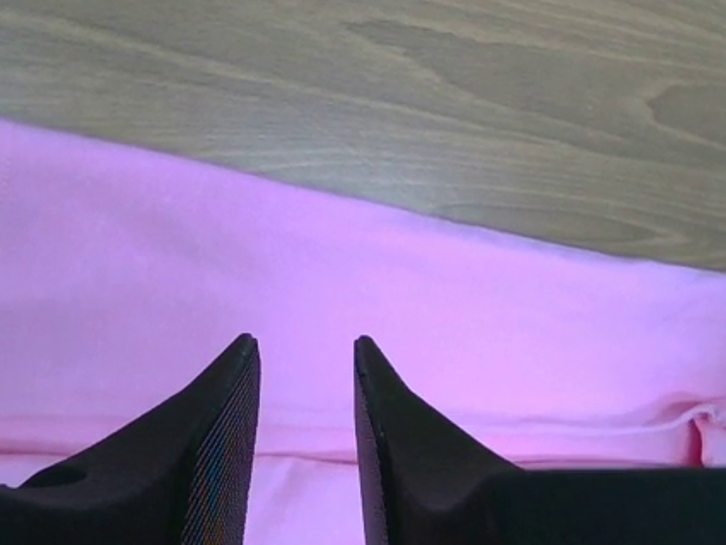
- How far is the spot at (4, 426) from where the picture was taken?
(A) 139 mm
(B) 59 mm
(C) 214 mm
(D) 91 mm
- C
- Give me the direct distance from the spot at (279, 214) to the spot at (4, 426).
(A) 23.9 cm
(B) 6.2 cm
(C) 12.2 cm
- C
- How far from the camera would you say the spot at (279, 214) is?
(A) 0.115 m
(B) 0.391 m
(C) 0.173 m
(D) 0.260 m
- D
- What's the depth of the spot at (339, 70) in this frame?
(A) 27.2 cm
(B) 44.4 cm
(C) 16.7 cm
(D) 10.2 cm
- A
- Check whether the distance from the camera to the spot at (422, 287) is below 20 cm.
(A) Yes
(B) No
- B
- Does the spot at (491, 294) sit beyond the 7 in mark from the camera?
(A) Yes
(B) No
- A
